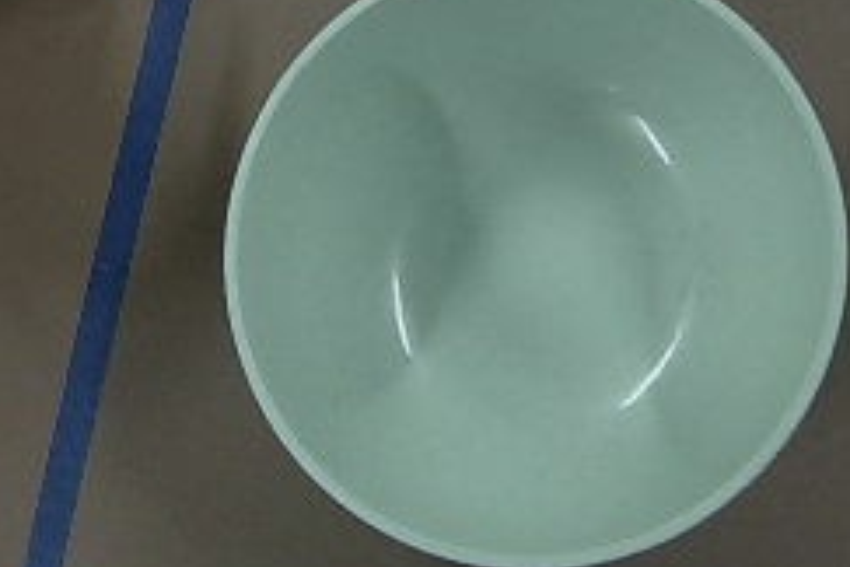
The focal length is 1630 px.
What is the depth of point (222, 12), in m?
0.43
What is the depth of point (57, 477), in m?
0.41
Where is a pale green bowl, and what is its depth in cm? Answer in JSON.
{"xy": [540, 218], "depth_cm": 39.7}
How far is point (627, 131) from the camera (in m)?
0.39
